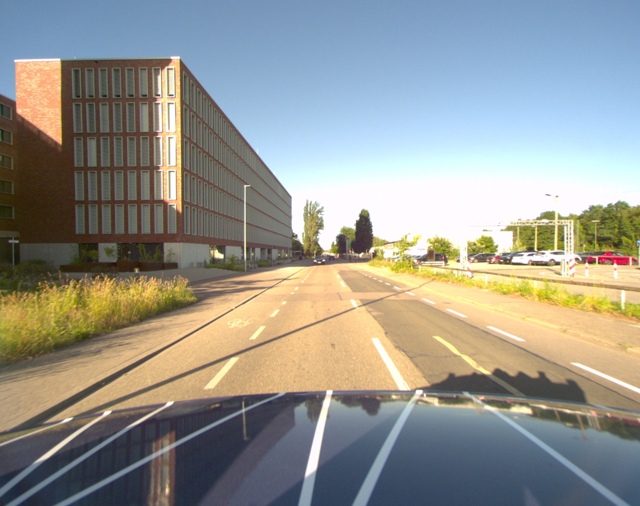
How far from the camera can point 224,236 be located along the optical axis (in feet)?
122

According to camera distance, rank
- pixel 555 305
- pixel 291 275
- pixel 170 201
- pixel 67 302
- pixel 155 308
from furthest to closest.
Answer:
pixel 170 201 → pixel 291 275 → pixel 555 305 → pixel 155 308 → pixel 67 302

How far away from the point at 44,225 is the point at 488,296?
3929 cm

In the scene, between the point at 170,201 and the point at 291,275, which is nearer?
the point at 291,275

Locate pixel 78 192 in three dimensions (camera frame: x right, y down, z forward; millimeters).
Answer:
(-24408, -6066, 28051)

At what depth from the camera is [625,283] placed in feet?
40.2

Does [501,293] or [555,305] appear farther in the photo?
[501,293]

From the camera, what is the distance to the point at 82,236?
2790cm

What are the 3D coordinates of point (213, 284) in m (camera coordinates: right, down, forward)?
(-6.33, 1.90, 16.15)

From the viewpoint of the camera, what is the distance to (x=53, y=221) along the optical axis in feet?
92.2

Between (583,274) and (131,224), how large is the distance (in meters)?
38.4

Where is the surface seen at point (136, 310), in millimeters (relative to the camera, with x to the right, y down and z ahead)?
(-4755, 1500, 7094)

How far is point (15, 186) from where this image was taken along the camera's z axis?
1355 inches

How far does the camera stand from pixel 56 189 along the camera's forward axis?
92.1 ft

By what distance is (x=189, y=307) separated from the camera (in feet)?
29.6

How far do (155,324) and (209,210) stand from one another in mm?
28342

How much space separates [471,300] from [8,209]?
5005 cm

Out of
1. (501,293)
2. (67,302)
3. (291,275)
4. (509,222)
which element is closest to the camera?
(67,302)

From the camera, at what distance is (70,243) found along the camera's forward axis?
28.0 metres

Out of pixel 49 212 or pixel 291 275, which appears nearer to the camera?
pixel 291 275

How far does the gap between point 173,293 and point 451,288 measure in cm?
1239

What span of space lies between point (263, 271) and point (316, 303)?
784 inches

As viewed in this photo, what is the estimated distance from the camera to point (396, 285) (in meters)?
14.9
